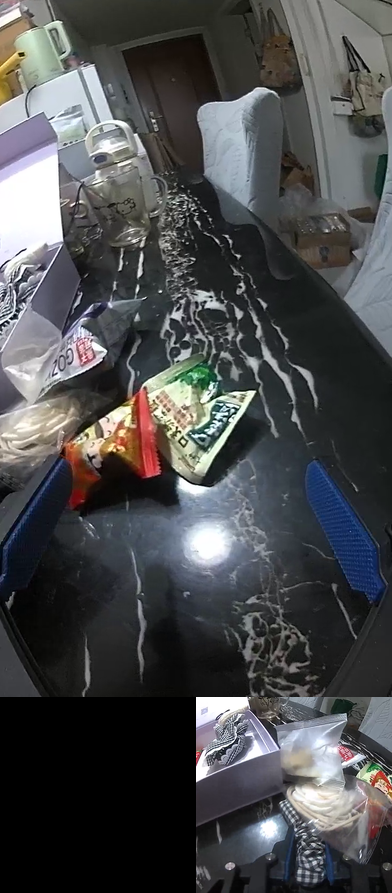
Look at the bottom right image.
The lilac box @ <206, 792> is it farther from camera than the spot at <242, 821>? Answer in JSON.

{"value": false}

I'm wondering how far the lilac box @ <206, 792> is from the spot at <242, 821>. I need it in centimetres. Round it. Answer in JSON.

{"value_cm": 5}

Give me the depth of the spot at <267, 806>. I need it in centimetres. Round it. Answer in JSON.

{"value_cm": 15}

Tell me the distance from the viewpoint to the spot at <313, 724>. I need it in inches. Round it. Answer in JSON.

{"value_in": 4}

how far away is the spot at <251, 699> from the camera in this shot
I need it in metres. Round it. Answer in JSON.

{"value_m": 0.34}

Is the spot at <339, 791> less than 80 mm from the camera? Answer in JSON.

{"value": false}

